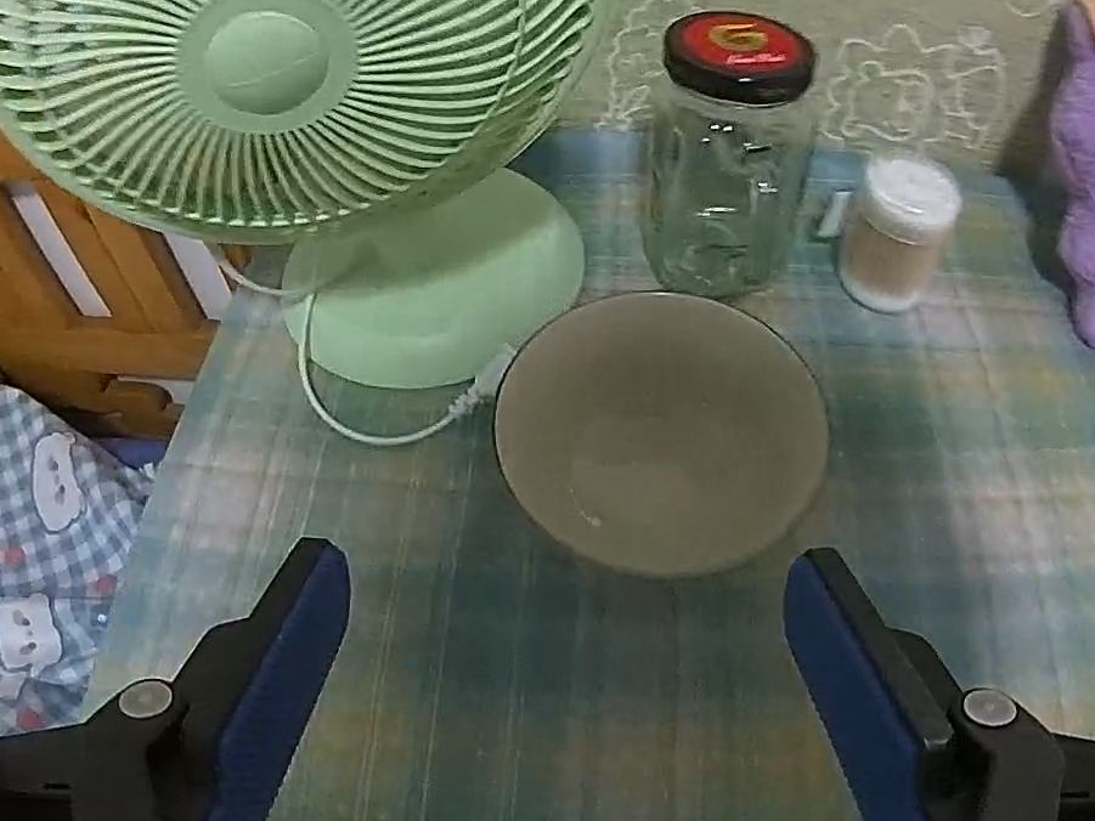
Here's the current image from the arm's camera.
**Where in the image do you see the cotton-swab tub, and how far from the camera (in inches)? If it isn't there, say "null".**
(899,235), 13.8 inches

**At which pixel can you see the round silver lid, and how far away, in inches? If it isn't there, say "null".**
null

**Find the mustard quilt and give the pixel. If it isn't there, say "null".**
null

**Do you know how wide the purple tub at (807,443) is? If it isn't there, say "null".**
null

